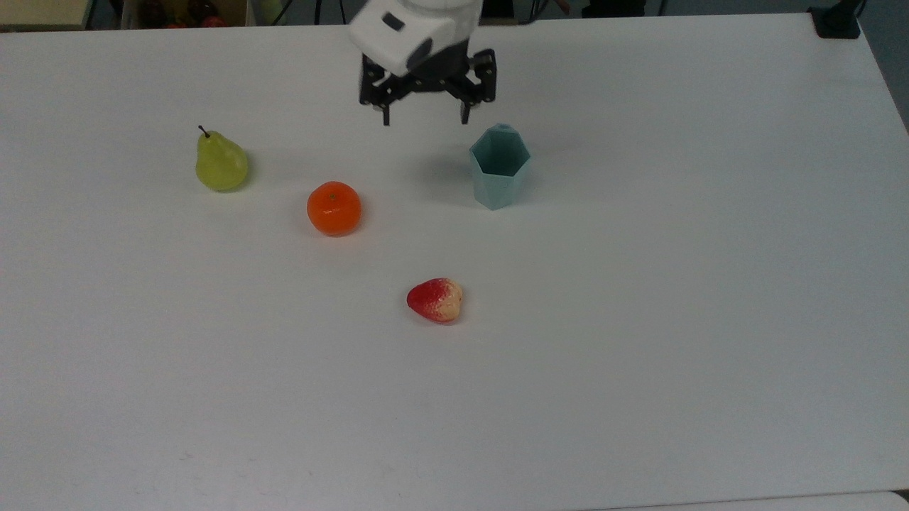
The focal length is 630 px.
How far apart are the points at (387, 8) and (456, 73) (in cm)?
13.6
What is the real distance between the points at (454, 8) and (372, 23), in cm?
7.2
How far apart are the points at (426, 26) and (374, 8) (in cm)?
5.0
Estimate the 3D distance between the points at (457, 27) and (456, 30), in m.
0.004
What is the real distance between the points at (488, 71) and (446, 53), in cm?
7.7
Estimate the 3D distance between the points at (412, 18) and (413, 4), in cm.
1.2
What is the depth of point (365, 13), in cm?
55.6
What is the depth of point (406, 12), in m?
0.551
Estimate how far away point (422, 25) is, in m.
0.549
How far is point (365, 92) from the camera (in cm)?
68.6
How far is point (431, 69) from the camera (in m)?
0.625
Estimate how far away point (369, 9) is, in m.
0.556
